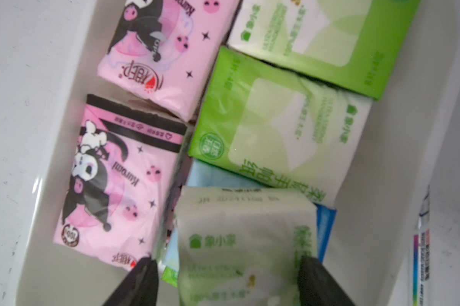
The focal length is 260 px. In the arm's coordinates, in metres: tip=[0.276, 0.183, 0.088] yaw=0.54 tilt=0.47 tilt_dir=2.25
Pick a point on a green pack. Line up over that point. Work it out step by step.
Green pack: pixel (243, 240)
Spot straight below the gripper: (221, 272)
Error right in the picture ~ 0.008 m
Error up in the picture ~ 0.016 m
Picture right, in the arm's axes = (cos(yaw), sin(yaw)) = (cos(0.54), sin(0.54)) = (0.858, 0.514)
Picture up, in the arm's axes = (-sin(yaw), cos(yaw)) = (-0.514, 0.858)
Move = error right * picture right + error up * picture up = 0.008 * (0.858, 0.514) + 0.016 * (-0.514, 0.858) = (-0.001, 0.018) m
Target = tip + move = (0.276, 0.183) + (-0.001, 0.018) = (0.275, 0.201) m
Distance to move = sqrt((-0.001)**2 + 0.018**2) = 0.018 m
Lined up to begin with (within 0.02 m)? 0.018 < 0.02, so yes
